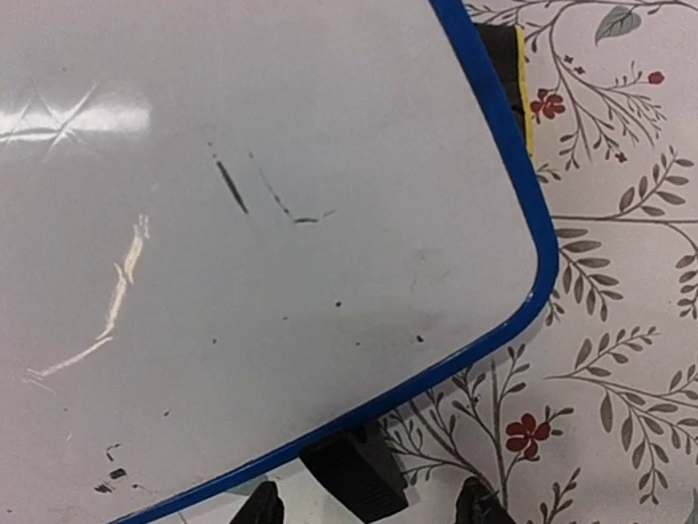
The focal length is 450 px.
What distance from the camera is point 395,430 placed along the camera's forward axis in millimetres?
128

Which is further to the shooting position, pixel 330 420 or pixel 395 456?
pixel 395 456

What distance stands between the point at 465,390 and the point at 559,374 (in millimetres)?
28

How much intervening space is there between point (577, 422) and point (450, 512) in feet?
0.150

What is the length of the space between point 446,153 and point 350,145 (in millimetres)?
19

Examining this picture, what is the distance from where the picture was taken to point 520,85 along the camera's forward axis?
118 mm

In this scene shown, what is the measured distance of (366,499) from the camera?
0.105 meters

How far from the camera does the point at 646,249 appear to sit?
0.124 m

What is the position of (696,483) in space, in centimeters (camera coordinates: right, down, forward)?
(10.6, 6.8, 9.9)

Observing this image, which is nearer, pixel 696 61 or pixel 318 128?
pixel 318 128

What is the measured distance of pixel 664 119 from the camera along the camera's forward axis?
0.134m

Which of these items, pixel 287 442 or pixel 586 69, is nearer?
pixel 287 442

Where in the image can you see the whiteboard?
(201, 217)

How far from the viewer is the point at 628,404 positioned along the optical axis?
0.112 m

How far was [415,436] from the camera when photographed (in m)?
0.126

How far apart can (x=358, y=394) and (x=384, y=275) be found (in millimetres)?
29

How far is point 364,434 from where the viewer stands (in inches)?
4.30

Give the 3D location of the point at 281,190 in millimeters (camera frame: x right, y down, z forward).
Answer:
(-13, -13, 83)
